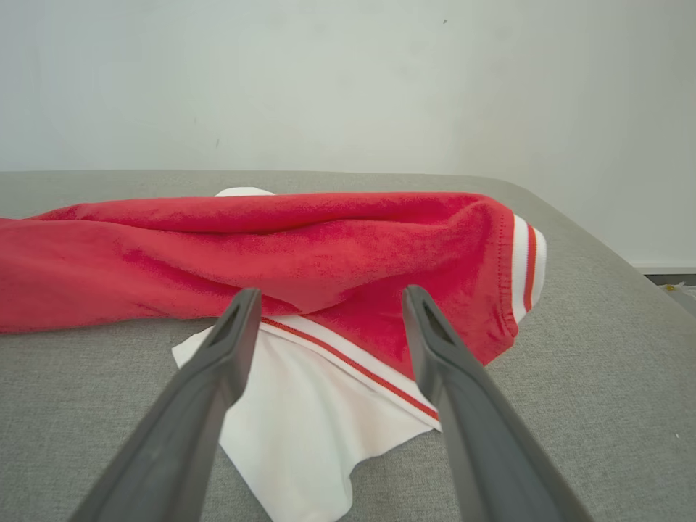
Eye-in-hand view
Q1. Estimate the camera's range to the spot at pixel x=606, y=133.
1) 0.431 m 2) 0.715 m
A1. 2

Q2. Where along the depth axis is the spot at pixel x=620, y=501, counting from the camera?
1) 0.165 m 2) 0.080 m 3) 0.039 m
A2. 1

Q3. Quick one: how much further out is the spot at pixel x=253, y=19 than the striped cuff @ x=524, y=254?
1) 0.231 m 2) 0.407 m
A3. 2

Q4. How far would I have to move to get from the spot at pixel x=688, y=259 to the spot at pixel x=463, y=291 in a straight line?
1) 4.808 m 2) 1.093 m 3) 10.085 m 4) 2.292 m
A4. 2

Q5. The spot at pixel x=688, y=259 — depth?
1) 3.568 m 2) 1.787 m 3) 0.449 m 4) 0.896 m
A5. 4

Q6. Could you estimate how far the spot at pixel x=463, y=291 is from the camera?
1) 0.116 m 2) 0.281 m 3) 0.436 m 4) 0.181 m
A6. 4

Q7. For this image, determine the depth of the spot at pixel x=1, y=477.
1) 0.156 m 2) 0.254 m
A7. 1

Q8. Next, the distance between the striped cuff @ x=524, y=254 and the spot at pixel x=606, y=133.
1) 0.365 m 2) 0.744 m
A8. 2

